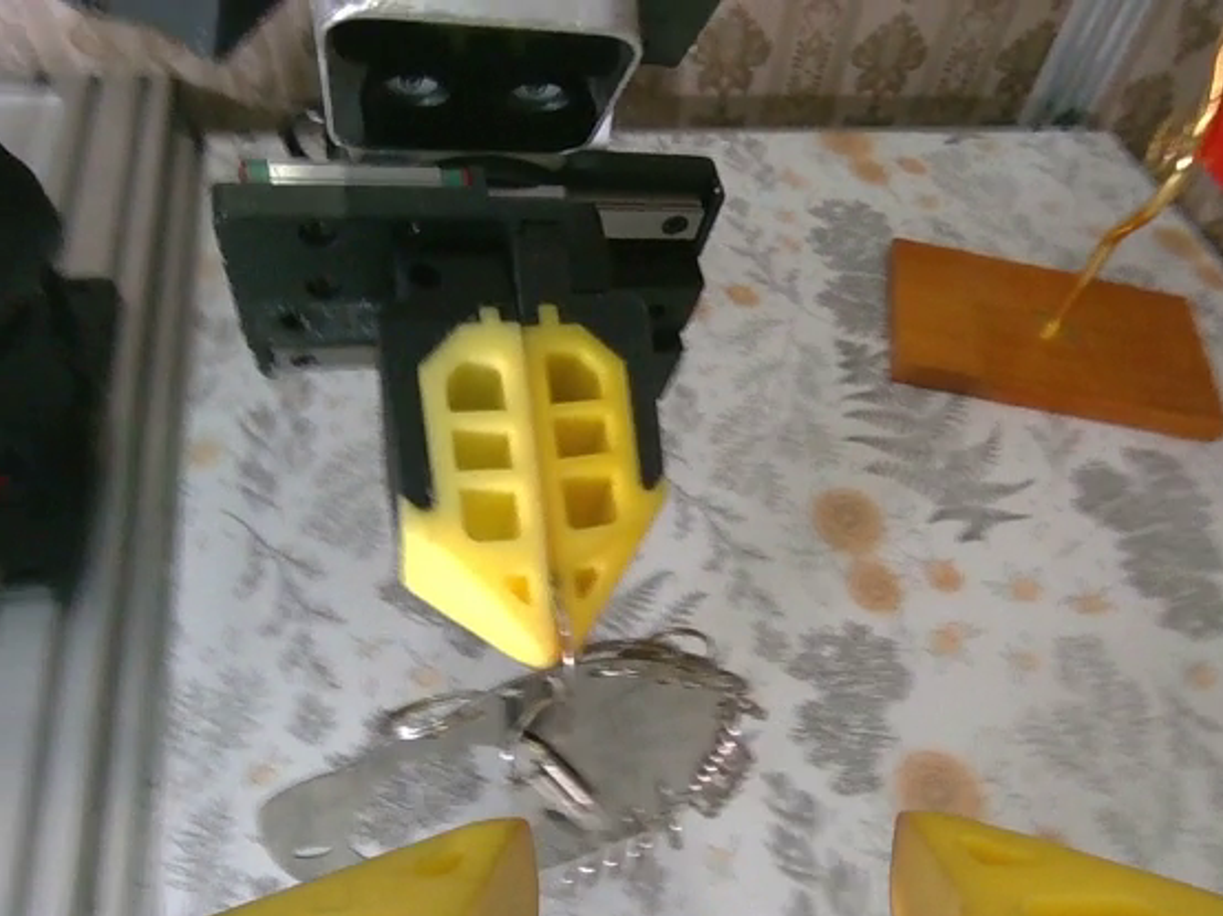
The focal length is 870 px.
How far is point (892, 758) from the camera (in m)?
0.384
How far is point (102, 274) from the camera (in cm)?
47.6
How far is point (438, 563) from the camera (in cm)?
15.8
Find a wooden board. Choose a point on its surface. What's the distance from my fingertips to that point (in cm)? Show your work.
Where the fingertips would meet: pixel (715, 857), depth ≈ 9.3 cm
Wooden board: pixel (1126, 363), depth ≈ 53.7 cm
Ahead = object depth - fingertip depth = 53.7 - 9.3 = 44.4 cm
Right of the fingertips ≈ 26.4 cm
Down from the fingertips ≈ -14.0 cm
Straight-line distance = √(ahead² + right² + down²) = √(44.4² + 26.4² + (-14.0)²) = 53.5 cm
